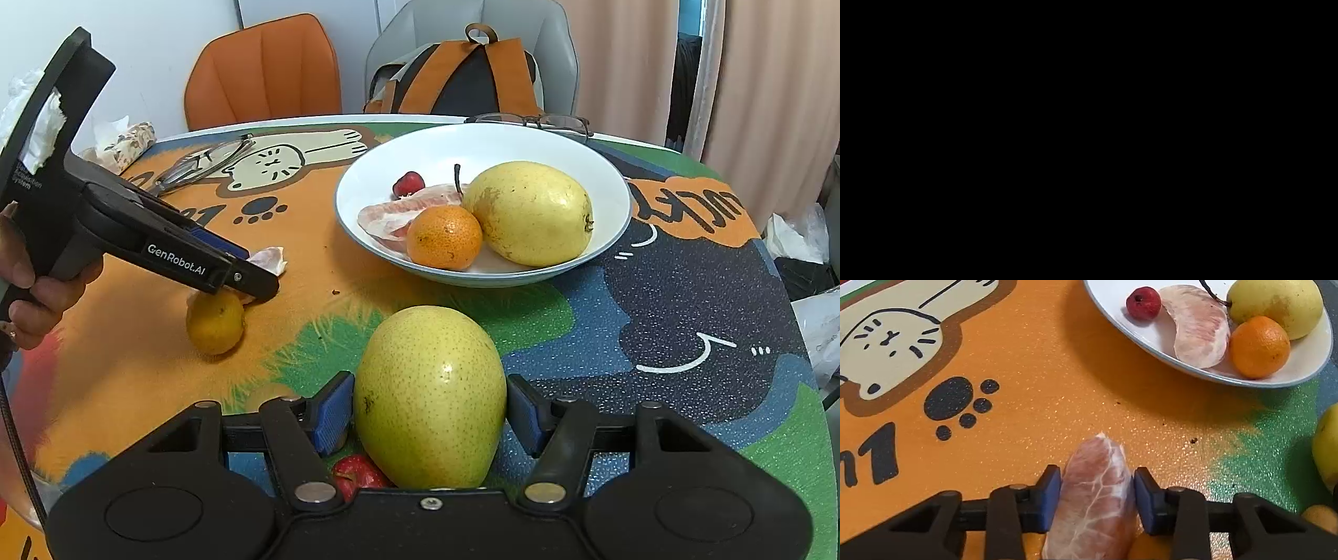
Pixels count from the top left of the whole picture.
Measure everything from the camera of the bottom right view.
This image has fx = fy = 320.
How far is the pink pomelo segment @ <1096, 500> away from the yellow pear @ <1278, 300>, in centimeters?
About 17.4 cm
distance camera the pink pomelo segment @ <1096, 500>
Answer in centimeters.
About 13.2 cm
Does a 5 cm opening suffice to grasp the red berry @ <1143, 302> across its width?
Yes
